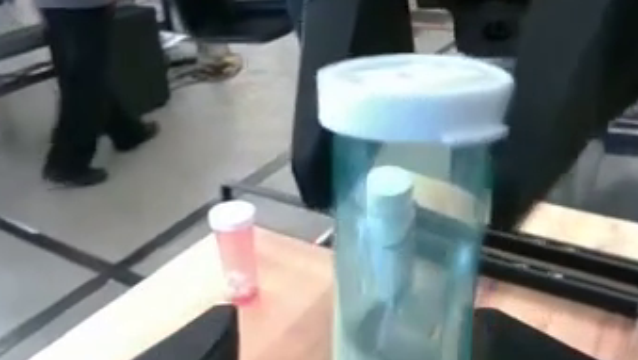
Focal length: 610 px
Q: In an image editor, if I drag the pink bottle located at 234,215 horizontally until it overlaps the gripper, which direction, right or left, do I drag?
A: right
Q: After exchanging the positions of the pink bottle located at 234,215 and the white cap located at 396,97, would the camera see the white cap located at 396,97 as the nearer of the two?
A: no
